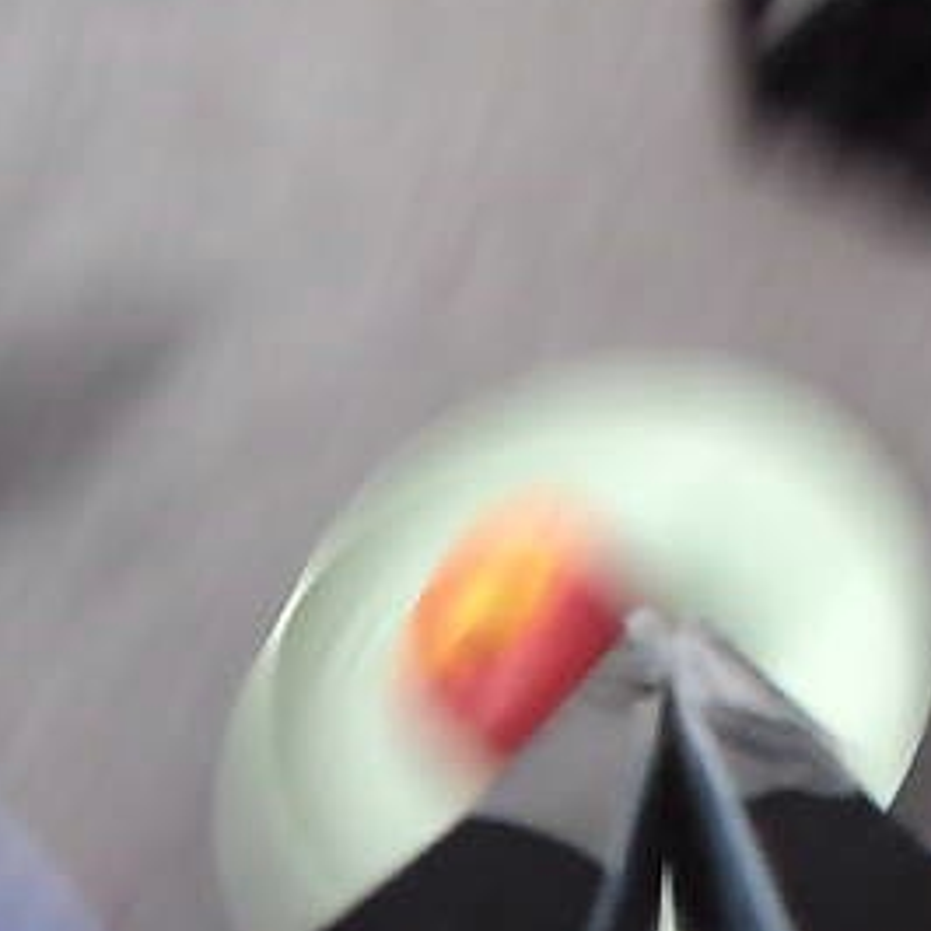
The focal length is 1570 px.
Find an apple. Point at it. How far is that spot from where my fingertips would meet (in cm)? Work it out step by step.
Where the fingertips would meet: at (670, 670), depth: about 13.4 cm
Apple: at (509, 614), depth: about 42.0 cm
Forward = object depth - fingertip depth = 42.0 - 13.4 = 28.6 cm
Right of the fingertips: about -4.3 cm
Down from the fingertips: about 4.0 cm
Straight-line distance = sqrt(forward^2 + right^2 + down^2) = sqrt(28.6^2 + (-4.3)^2 + 4.0^2) = 29.2 cm
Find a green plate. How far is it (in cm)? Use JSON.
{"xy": [747, 495], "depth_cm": 51.1}
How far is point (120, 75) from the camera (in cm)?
71.7
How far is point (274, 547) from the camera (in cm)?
52.7
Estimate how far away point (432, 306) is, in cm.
59.0
